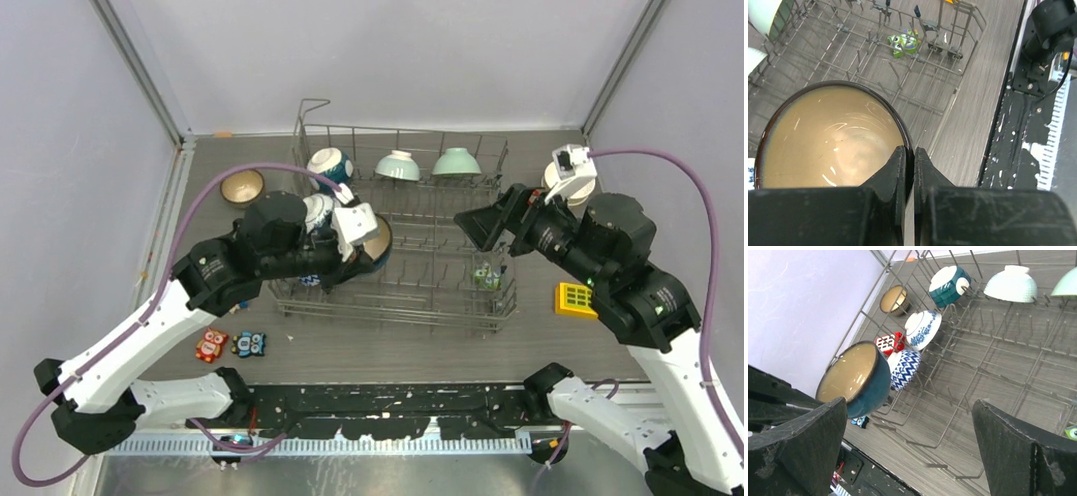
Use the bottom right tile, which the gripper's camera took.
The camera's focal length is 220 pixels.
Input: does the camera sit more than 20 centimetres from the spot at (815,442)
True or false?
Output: false
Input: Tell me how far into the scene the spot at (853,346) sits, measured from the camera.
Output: 35.7 centimetres
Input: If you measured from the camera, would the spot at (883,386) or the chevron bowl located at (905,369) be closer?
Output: the spot at (883,386)
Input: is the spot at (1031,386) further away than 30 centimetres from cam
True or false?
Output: true
